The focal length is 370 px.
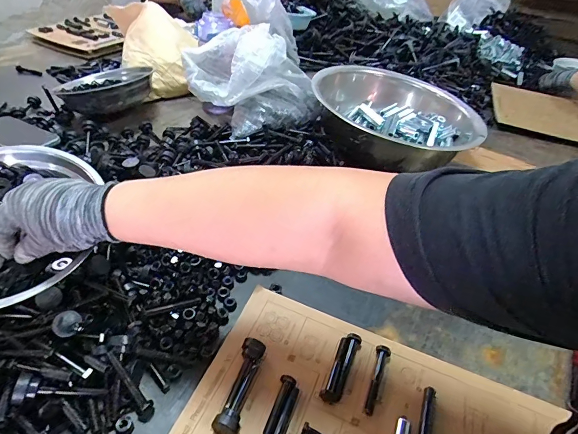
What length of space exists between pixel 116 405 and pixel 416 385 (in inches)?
12.49

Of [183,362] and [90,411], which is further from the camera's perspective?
[183,362]

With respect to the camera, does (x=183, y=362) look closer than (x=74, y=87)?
Yes

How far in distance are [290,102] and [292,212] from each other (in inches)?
19.02

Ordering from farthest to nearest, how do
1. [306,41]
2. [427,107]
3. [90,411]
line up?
[306,41], [427,107], [90,411]

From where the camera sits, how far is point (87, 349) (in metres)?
0.397

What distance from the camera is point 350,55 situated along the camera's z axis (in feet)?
4.283

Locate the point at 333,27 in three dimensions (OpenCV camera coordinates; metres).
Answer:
(0.162, -0.695, 1.331)

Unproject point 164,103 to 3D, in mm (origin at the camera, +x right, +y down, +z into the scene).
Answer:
(-314, -287, 914)

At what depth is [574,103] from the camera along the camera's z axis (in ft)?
3.474

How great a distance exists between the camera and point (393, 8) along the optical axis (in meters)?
1.644

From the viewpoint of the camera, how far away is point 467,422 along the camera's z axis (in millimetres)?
395

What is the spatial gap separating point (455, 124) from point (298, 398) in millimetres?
648

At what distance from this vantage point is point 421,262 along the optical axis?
25.8 centimetres

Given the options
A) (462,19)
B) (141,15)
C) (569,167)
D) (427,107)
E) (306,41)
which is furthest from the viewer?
(462,19)

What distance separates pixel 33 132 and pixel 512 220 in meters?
0.793

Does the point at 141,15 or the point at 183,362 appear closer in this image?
the point at 183,362

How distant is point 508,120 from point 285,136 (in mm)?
764

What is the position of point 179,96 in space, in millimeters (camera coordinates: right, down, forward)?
(-282, -310, 931)

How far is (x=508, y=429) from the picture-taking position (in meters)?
0.389

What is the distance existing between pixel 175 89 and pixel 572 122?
3.599ft

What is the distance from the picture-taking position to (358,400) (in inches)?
15.86

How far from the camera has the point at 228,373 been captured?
41.3 centimetres
